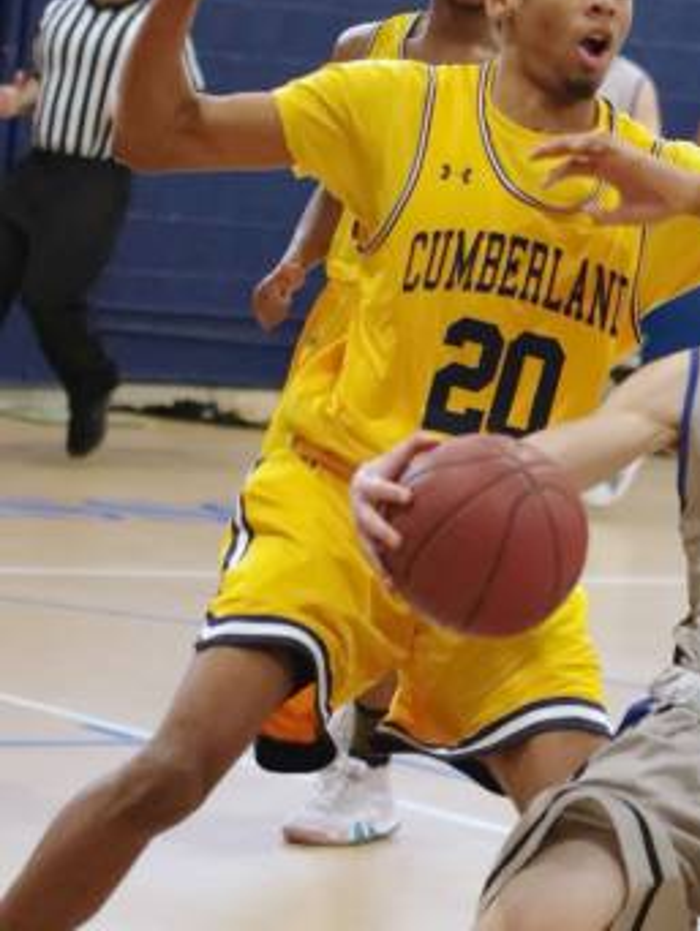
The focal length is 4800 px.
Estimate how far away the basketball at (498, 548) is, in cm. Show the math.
Edges: (382, 554), (588, 553)
Real span ≈ 27.8 cm
Apparent span = √((588 − 382)² + (554 − 553)²) = 206 px
Distance = focal length × real span / apparent span = 4800 × 27.8 / 206 = 647.8 cm
